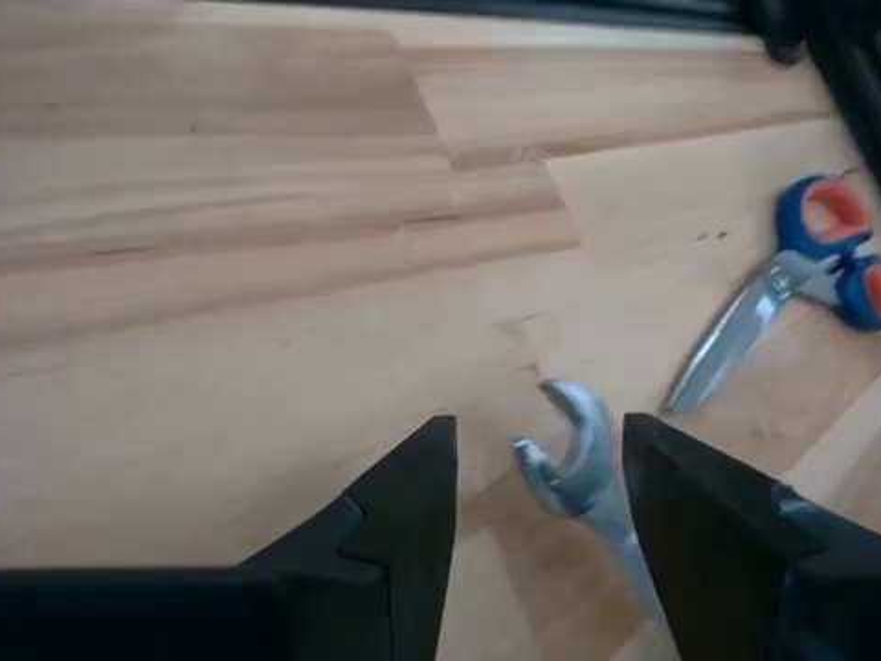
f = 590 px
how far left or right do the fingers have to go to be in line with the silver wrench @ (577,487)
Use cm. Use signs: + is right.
1.4

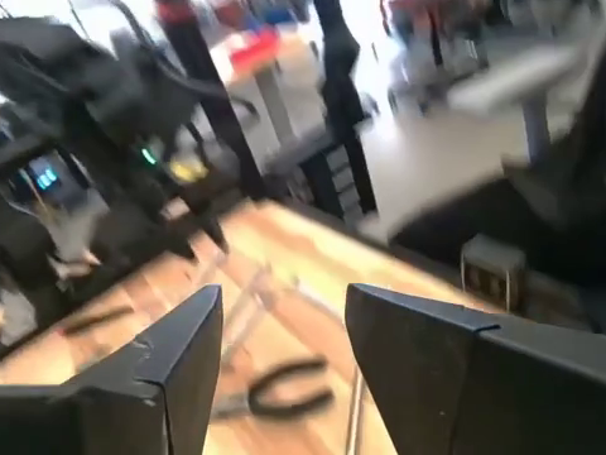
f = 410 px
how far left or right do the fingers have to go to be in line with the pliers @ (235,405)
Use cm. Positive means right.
-2.8

